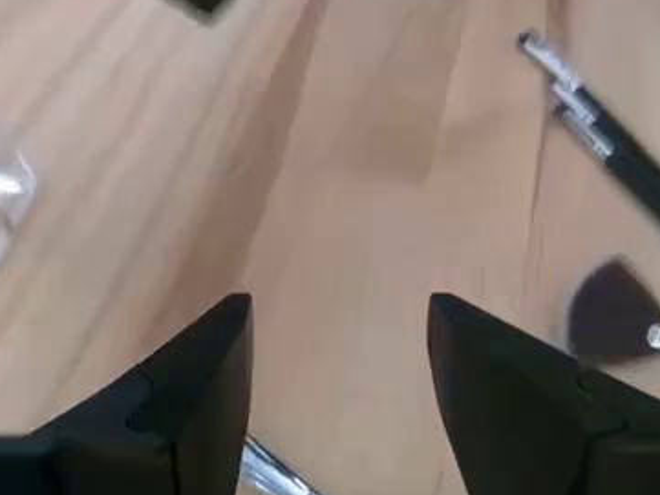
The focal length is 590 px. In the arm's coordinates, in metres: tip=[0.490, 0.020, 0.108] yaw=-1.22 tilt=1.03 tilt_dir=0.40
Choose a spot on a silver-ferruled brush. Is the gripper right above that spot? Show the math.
Silver-ferruled brush: at (295, 492)
Going straight down, the gripper lands at: (353, 489)
Error right in the picture ≈ -0.020 m
Error up in the picture ≈ -0.001 m
Picture right, in the arm's axes = (cos(yaw), sin(yaw)) = (cos(-1.22), sin(-1.22)) = (0.344, -0.939)
Picture up, in the arm's axes = (-sin(yaw), cos(yaw)) = (0.939, 0.344)
Move = error right × picture right + error up × picture up = -0.020 × (0.344, -0.939) + (-0.001) × (0.939, 0.344) = (-0.008, 0.018) m
New position = tip + move = (0.490, 0.020) + (-0.008, 0.018) = (0.482, 0.038) m
Distance to move = √((-0.008)² + 0.018²) = 0.01970 m
Lined up (within 0.02 m)? 0.01970 < 0.02, so yes
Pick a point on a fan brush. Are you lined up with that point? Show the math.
Fan brush: at (609, 313)
Going straight down, the gripper lands at: (353, 489)
Error right in the picture ≈ 0.099 m
Error up in the picture ≈ 0.058 m
Picture right, in the arm's axes = (cos(yaw), sin(yaw)) = (cos(-1.22), sin(-1.22)) = (0.344, -0.939)
Picture up, in the arm's axes = (-sin(yaw), cos(yaw)) = (0.939, 0.344)
Move = error right × picture right + error up × picture up = 0.099 × (0.344, -0.939) + 0.058 × (0.939, 0.344) = (0.089, -0.073) m
New position = tip + move = (0.490, 0.020) + (0.089, -0.073) = (0.579, -0.053) m
Distance to move = √(0.089² + (-0.073)²) = 0.115 m
Lined up (within 0.02 m)? 0.115 ≥ 0.02, so no
